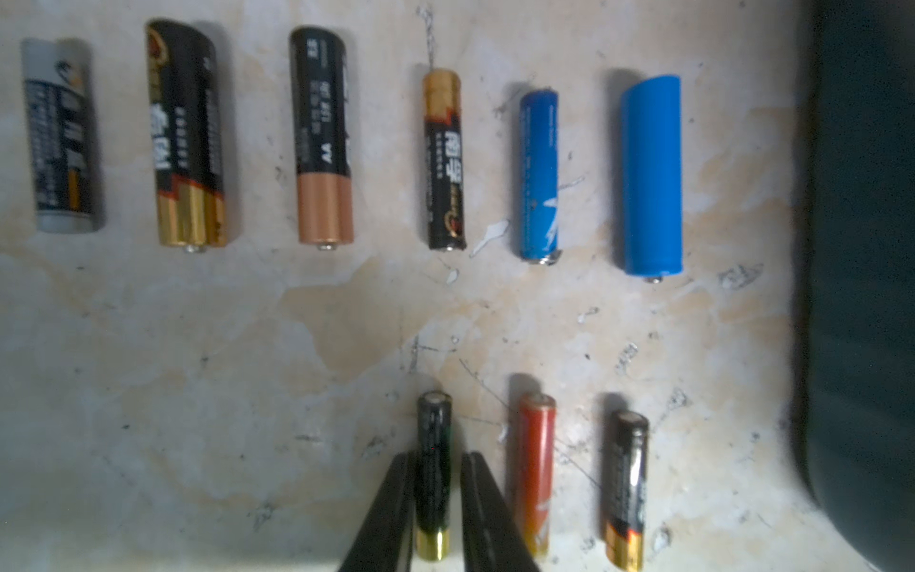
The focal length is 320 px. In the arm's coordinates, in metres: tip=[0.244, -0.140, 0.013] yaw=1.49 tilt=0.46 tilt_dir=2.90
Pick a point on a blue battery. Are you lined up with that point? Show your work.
Blue battery: at (653, 187)
Where the gripper would land: (447, 467)
Error right in the image ≈ 0.054 m
Error up in the image ≈ 0.075 m
Image right, in the arm's axes = (cos(yaw), sin(yaw)) = (cos(1.49), sin(1.49)) = (0.081, 0.997)
Image up, in the arm's axes = (-sin(yaw), cos(yaw)) = (-0.997, 0.081)
Move = error right · image right + error up · image up = 0.054 · (0.081, 0.997) + 0.075 · (-0.997, 0.081) = (-0.070, 0.060) m
Goal = tip + move = (0.244, -0.140) + (-0.070, 0.060) = (0.174, -0.080) m
Distance to move = √((-0.070)² + 0.060²) = 0.092 m
Lined up (within 0.02 m)? 0.092 ≥ 0.02, so no
